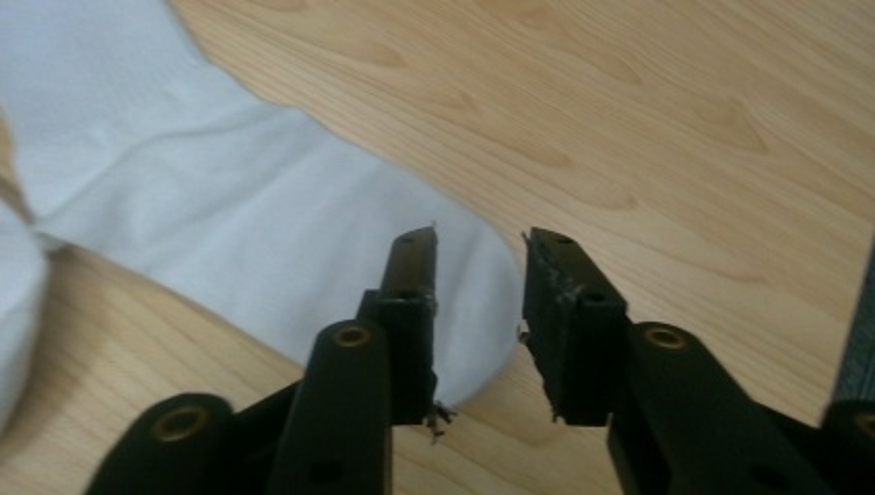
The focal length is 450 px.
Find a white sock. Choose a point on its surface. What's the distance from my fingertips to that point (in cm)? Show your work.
Where the fingertips would meet: at (472, 273), depth ≈ 11.2 cm
White sock: at (186, 178), depth ≈ 16.9 cm
Ahead = object depth - fingertip depth = 16.9 - 11.2 = 5.7 cm
Right of the fingertips ≈ -10.4 cm
Down from the fingertips ≈ -3.3 cm
Total distance = √(ahead² + right² + down²) = √(5.7² + (-10.4)² + (-3.3)²) = 12.3 cm
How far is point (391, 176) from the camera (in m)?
0.181
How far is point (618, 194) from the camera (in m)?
0.194
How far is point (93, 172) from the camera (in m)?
0.165
